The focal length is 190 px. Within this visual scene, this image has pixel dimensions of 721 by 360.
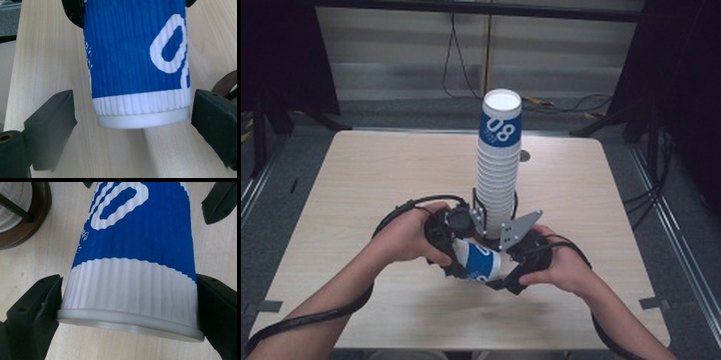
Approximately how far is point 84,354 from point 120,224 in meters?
0.16

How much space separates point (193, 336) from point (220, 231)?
170 millimetres

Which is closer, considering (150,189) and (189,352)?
(150,189)

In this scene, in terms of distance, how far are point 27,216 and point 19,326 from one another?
13.2 cm

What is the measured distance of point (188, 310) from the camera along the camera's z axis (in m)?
0.07

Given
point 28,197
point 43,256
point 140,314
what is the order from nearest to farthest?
point 140,314, point 28,197, point 43,256

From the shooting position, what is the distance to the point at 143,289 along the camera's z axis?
60mm

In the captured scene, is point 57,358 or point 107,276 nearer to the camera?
point 107,276

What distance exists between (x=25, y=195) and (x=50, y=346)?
0.481 feet

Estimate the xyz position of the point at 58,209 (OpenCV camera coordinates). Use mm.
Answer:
(-61, -63, 189)

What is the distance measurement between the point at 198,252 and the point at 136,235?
0.15 m

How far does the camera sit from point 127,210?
0.07 m

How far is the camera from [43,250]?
187 millimetres

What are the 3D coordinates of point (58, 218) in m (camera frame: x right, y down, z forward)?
(-0.061, -0.054, 0.189)

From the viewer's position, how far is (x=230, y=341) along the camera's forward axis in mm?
69

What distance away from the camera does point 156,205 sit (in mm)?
73

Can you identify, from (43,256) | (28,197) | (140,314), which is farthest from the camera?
(43,256)

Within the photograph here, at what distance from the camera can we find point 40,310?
0.07m

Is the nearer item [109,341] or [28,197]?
[28,197]

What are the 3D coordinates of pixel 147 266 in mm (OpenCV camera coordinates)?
(9, -1, 63)

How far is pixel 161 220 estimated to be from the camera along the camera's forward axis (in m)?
0.07

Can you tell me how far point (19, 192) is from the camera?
0.15 meters

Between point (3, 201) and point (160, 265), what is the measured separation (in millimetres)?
120
